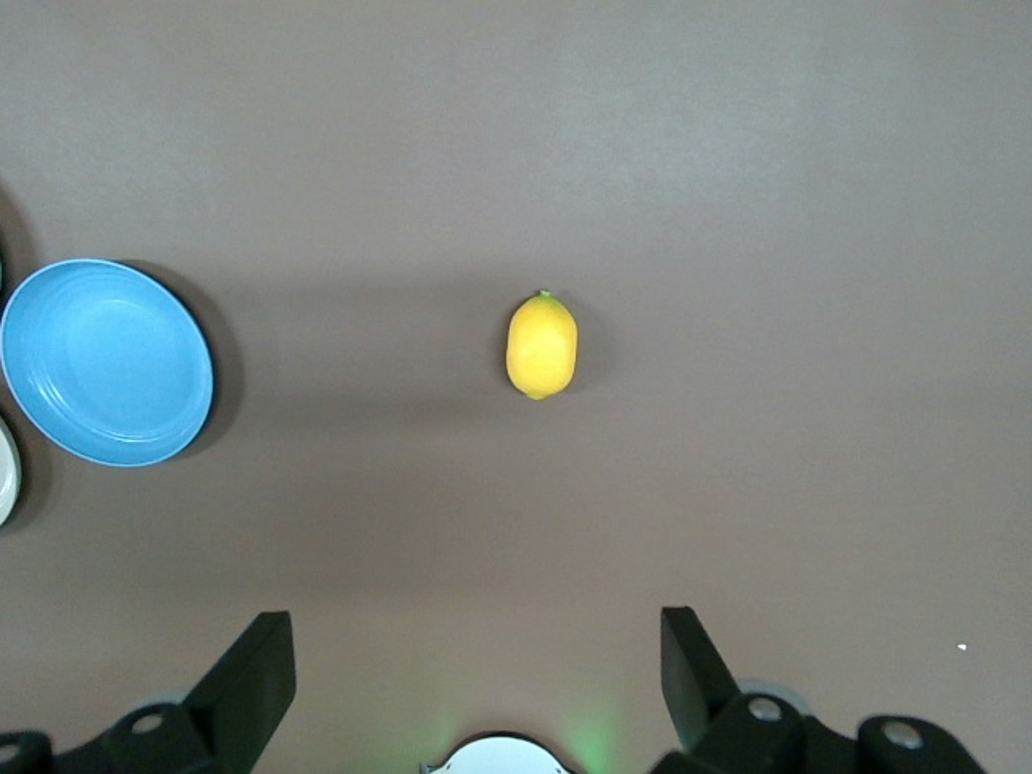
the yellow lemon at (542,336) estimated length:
9.3 centimeters.
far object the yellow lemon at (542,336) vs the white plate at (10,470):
The white plate.
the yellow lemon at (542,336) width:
5.6 centimeters.
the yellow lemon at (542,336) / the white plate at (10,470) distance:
54.7 centimeters.
